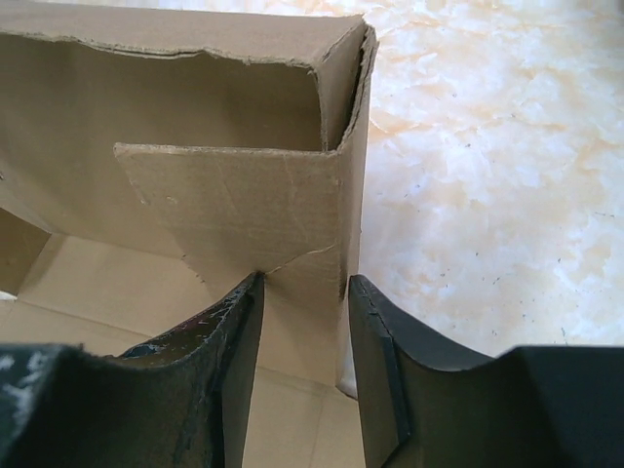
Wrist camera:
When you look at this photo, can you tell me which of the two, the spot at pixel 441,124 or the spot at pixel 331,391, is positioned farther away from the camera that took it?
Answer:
The spot at pixel 441,124
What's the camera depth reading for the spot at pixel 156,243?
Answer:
275 mm
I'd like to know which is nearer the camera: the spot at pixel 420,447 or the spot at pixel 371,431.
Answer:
The spot at pixel 420,447
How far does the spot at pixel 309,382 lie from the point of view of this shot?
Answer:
245 mm
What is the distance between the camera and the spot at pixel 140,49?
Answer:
115 mm
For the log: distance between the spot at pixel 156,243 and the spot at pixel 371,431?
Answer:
223 mm
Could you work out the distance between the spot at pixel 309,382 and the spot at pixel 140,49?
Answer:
205 mm
